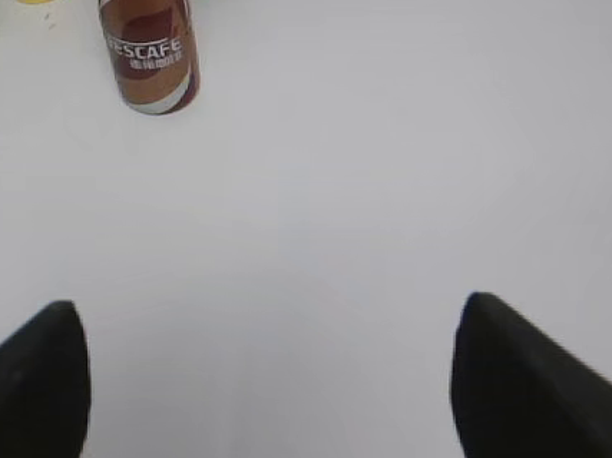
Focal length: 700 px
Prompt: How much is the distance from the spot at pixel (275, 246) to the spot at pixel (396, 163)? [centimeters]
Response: 9.9

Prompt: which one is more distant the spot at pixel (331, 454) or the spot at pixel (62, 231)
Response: spot at pixel (62, 231)

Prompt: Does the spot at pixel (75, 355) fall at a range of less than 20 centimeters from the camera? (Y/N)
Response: Y

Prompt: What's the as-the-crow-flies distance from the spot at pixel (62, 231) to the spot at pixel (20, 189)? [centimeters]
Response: 4.4

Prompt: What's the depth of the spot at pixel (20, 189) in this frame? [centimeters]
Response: 43.2

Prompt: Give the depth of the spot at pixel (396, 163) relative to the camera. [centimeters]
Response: 45.2

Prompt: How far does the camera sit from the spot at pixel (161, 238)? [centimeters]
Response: 41.5

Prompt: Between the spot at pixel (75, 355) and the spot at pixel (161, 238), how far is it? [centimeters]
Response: 30.8

